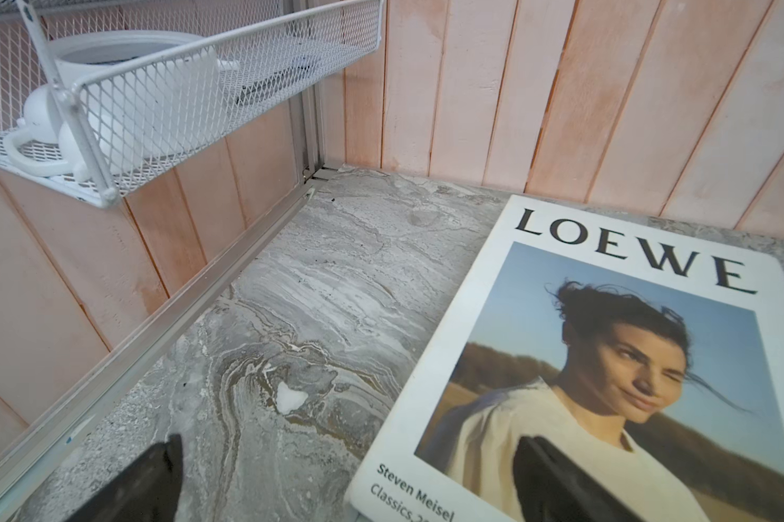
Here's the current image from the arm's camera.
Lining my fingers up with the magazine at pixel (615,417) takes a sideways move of 0.123 m right.
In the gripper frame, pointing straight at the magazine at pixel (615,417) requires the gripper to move down.
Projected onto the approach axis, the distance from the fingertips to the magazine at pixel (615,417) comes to 0.050 m.
